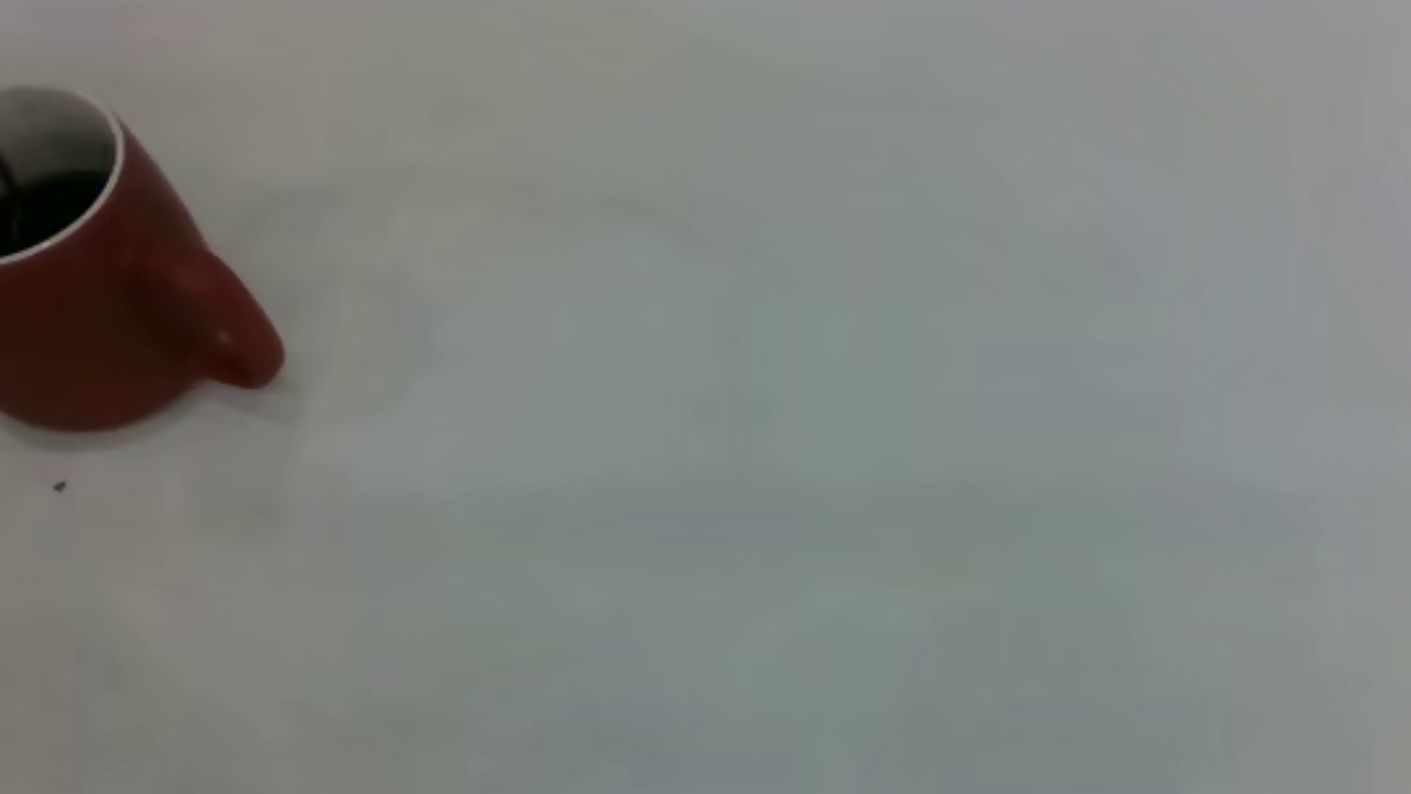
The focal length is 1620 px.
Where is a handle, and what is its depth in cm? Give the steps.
Position in the image: (198, 307)
Endpoints: (139, 249), (270, 381)
Apparent span = √((270 - 139)² + (381 - 249)²) = 186 px
Physical span ≈ 6.2 cm
Depth = focal length · physical span / apparent span = 1620 · 6.2 / 186 = 54.0 cm
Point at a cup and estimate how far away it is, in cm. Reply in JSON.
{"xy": [86, 329], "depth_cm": 53.6}
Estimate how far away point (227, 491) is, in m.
0.57
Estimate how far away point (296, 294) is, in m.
0.61
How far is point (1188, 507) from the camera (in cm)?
56.0
